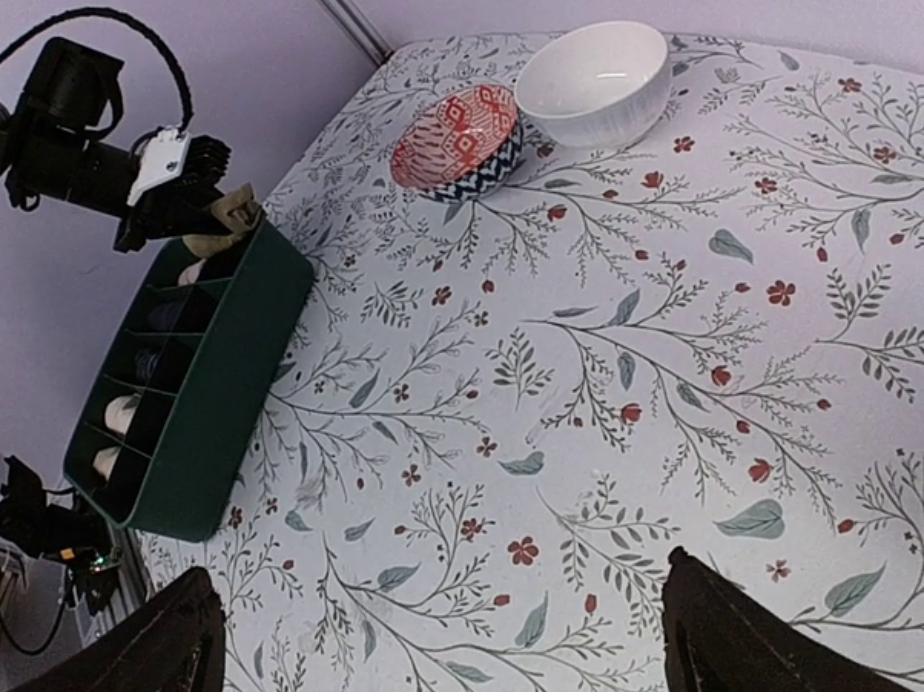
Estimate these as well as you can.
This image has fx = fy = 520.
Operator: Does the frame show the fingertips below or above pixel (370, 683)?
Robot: above
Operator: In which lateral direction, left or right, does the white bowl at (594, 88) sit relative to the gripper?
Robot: right
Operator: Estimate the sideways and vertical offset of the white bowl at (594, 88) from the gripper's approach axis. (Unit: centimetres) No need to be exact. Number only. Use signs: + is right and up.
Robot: [13, 10]
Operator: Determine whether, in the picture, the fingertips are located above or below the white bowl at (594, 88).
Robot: below
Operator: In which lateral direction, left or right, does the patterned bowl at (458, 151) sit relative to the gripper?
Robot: right
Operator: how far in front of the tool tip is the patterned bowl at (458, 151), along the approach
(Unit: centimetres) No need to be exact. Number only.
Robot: 41
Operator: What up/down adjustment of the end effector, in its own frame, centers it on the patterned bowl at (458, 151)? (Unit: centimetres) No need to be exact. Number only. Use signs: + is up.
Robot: 4
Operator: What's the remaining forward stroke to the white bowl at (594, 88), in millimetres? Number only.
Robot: 358
